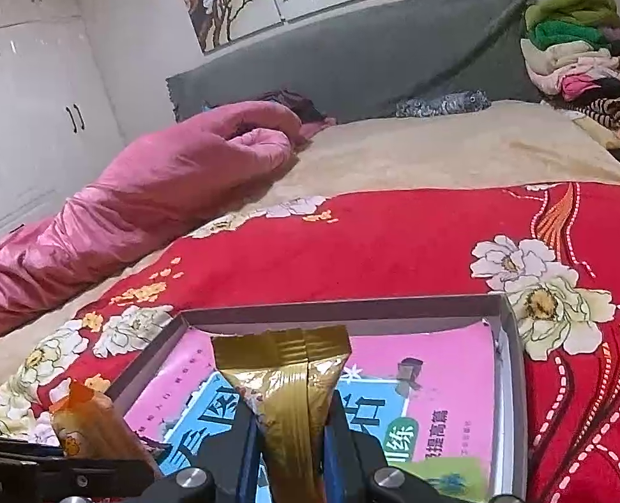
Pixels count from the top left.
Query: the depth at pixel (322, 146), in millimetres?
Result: 1395 millimetres
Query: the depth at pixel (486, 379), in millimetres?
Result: 221 millimetres
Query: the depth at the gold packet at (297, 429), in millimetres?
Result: 96 millimetres
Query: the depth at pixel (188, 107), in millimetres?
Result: 2332 millimetres
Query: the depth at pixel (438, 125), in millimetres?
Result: 1269 millimetres
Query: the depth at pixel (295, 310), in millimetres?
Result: 333 millimetres
